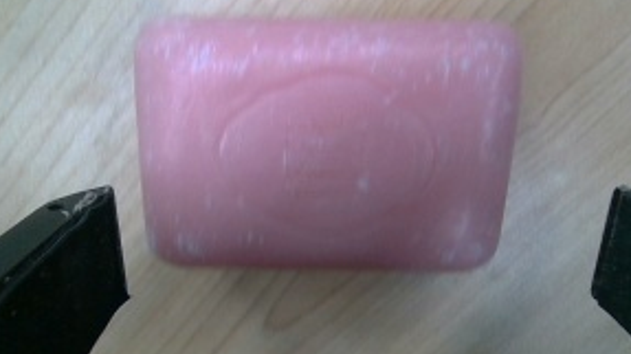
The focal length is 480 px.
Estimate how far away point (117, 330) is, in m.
0.136
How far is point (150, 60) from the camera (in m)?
0.090
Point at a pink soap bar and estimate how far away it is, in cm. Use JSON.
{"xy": [328, 126], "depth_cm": 9.1}
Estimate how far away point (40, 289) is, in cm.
6.6
